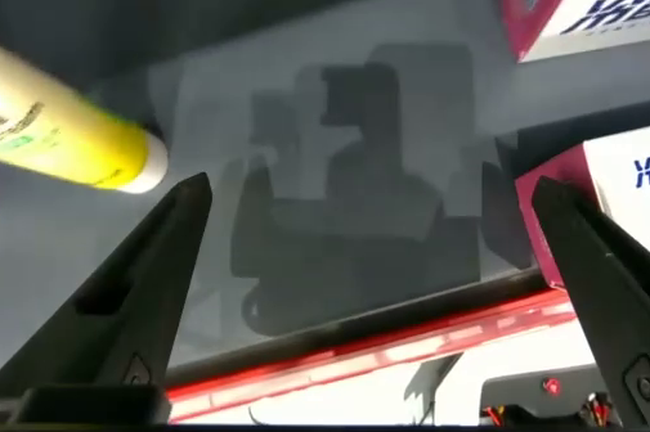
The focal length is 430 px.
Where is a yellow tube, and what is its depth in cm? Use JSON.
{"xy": [13, 117], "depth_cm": 11.6}
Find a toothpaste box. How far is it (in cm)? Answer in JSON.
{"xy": [577, 9], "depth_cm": 13.5}
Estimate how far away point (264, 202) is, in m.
0.183
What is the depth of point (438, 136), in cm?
17.9
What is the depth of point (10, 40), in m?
0.213
